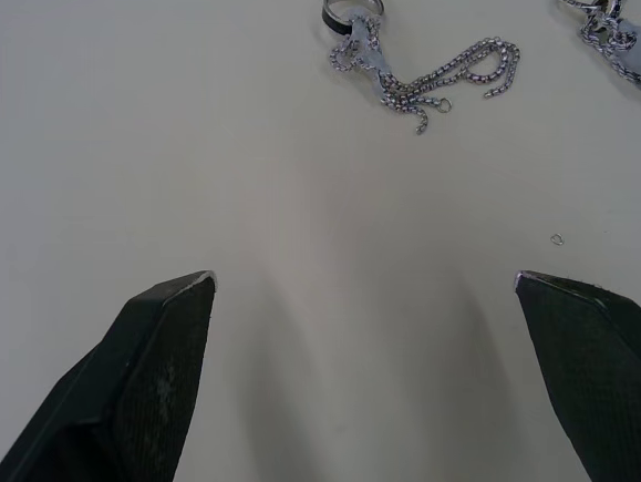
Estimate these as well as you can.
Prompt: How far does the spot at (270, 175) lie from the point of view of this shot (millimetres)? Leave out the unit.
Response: 144

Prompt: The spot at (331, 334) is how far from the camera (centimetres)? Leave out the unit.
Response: 12.2

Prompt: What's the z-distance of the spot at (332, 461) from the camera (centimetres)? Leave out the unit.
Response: 11.1

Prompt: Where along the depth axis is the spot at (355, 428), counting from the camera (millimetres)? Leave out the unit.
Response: 113

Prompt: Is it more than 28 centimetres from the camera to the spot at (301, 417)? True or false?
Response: false

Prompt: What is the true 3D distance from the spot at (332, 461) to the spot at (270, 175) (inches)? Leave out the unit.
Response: 3.4

